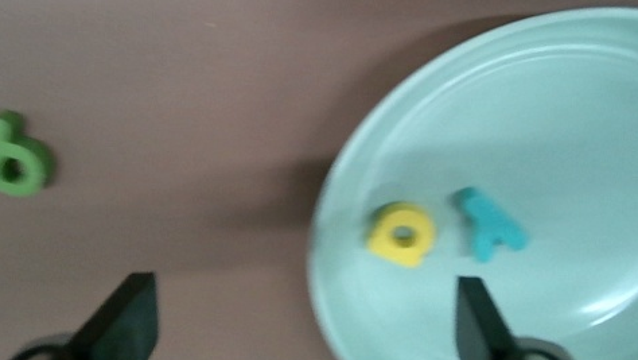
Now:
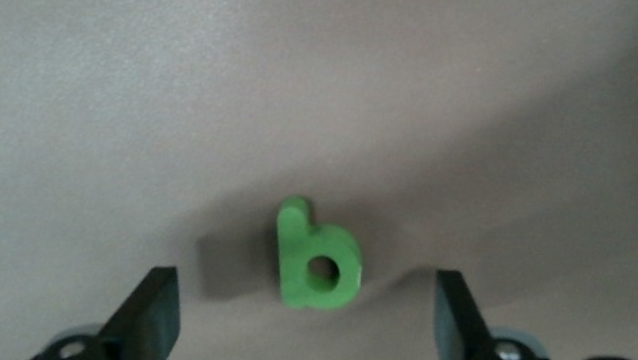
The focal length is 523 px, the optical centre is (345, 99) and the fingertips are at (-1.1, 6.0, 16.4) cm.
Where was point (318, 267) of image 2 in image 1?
[11, 165]
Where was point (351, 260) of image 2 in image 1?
[39, 168]
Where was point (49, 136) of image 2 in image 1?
out of view
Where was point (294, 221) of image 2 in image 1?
out of view
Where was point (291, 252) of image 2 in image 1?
out of view
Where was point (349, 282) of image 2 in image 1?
[33, 182]
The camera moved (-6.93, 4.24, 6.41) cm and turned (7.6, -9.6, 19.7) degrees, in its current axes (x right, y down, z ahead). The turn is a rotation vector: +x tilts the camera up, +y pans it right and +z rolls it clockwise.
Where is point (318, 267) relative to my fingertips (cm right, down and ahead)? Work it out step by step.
In image 1: (11, 165)
Lens distortion: small
Without the rotation = (11, 165) rotated by (-7.6, 9.6, -19.7) degrees = (162, 318)
Disparity in x = 162 − 318 = -156 px
Pixels from centre = 162 − 345 = -183 px
Depth = (focal length × move right − pixels from centre × move ahead) ÷ disparity = (523 × (-6.93) − (-183) × 6.41) ÷ (-156) = (-3624.39 − (-1173.03)) ÷ (-156) = -2451.36 ÷ (-156) = 15.7 cm
Right of the camera = (x − centre x) × depth ÷ focal length = (318 − 345) × 15.7 ÷ 523 = -0.8 cm
Down from the camera = (y − centre y) × depth ÷ focal length = (267 − 99) × 15.7 ÷ 523 = 5.0 cm
From the fingertips = (right, down, depth) − fingertips = (-0.8, 5.0, 15.7) − (-1.1, 6.0, 16.4) = (0.3, -1.0, -0.7) cm
Between the fingers? yes
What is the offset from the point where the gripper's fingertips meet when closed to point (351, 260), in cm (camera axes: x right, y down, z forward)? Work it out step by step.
In image 1: (39, 168)
Lens distortion: small
Without the rotation = (39, 168) rotated by (-7.6, 9.6, -19.7) degrees = (187, 313)
Disparity in x = 187 − 351 = -164 px
Pixels from centre = 187 − 345 = -158 px
Depth = (focal length × move right − pixels from centre × move ahead) ÷ disparity = (523 × (-6.93) − (-158) × 6.41) ÷ (-164) = (-3624.39 − (-1012.78)) ÷ (-164) = -2611.61 ÷ (-164) = 15.9 cm
Right of the camera = (x − centre x) × depth ÷ focal length = (351 − 345) × 15.9 ÷ 523 = 0.2 cm
Down from the camera = (y − centre y) × depth ÷ focal length = (260 − 99) × 15.9 ÷ 523 = 4.9 cm
From the fingertips = (right, down, depth) − fingertips = (0.2, 4.9, 15.9) − (-1.1, 6.0, 16.4) = (1.3, -1.1, -0.5) cm
Between the fingers? maybe
